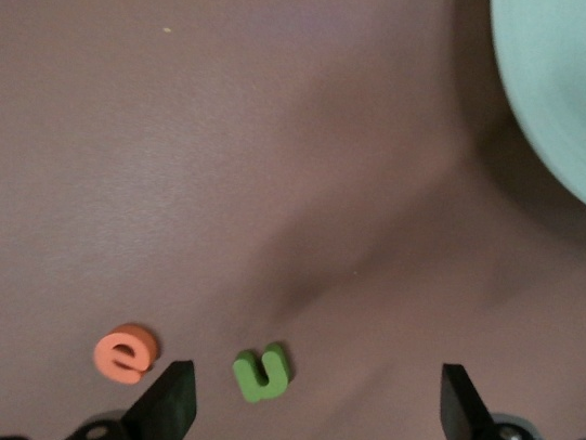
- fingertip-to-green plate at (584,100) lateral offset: Right 0.111m.
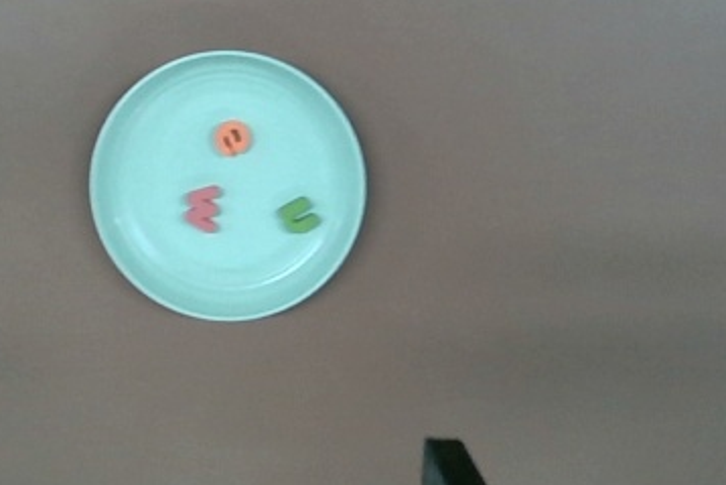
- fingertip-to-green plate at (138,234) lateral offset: Left 0.069m.
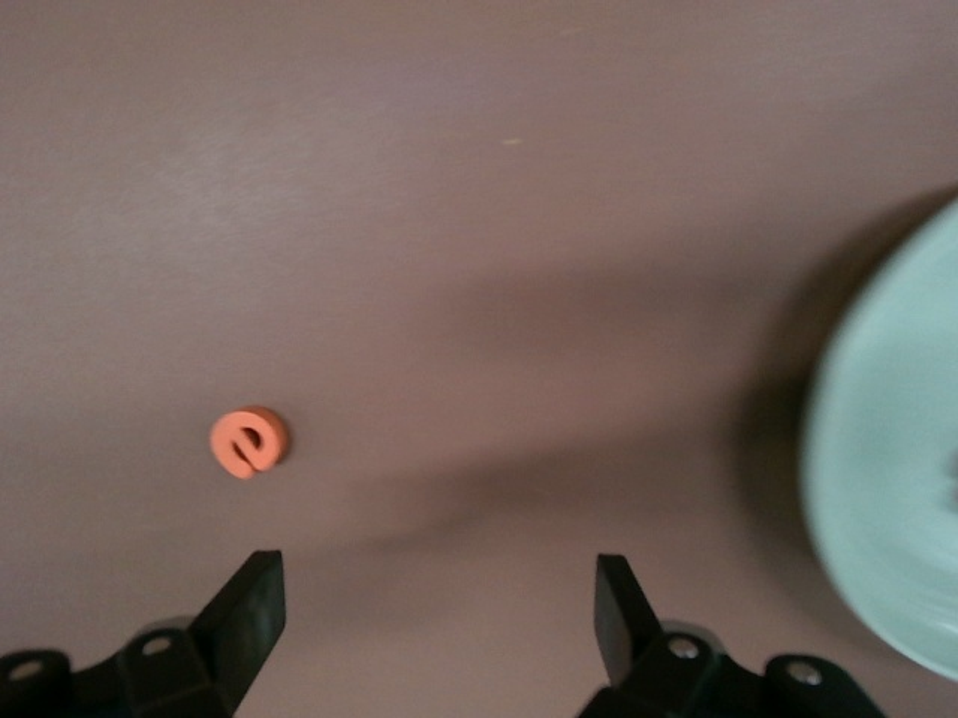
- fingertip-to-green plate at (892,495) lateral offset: Right 0.166m.
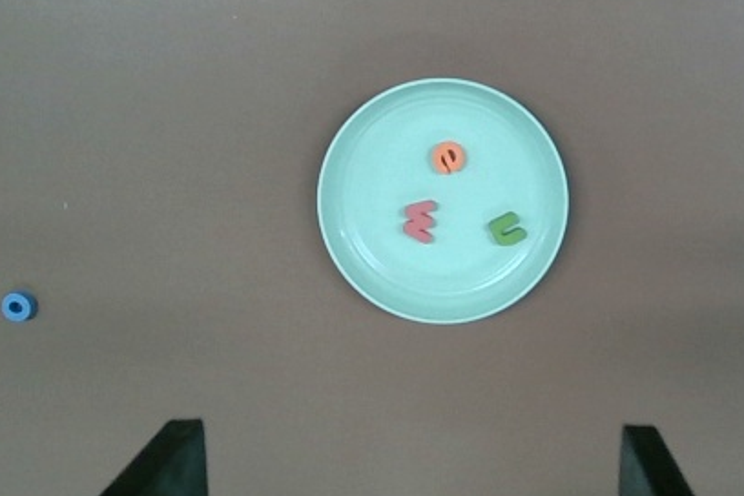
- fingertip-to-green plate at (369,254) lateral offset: Left 0.065m.
